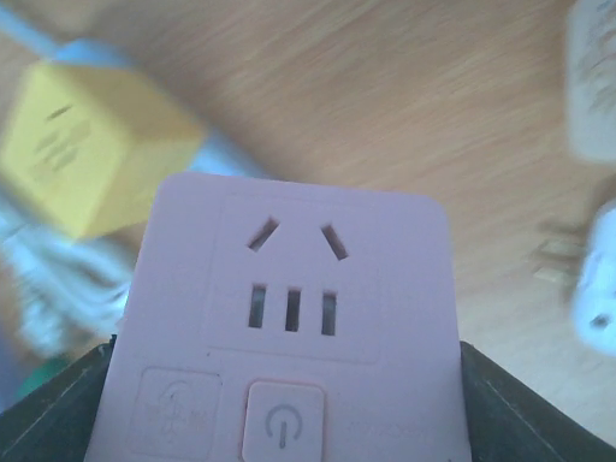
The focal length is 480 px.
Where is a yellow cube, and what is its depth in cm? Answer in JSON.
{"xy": [92, 141], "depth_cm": 19.3}
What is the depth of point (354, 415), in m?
0.076
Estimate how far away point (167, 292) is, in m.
0.084
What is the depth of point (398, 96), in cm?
22.5
